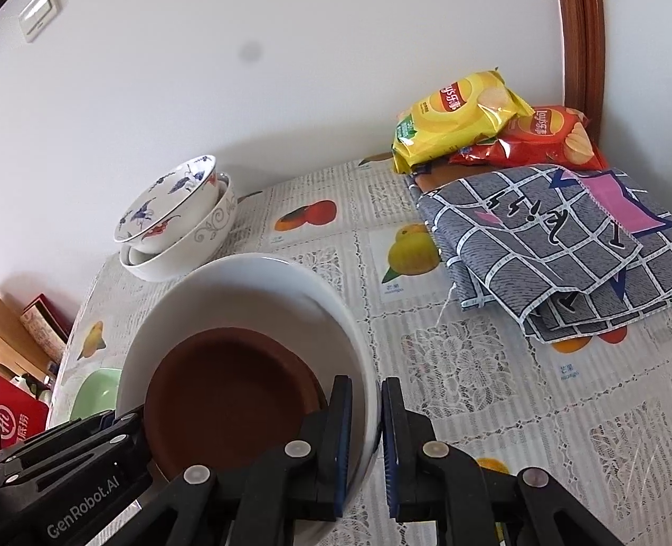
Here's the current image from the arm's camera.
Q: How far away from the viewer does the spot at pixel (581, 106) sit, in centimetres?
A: 39.7 cm.
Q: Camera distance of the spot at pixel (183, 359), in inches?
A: 4.7 in.
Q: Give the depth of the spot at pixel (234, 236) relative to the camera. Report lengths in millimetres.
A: 448 mm.
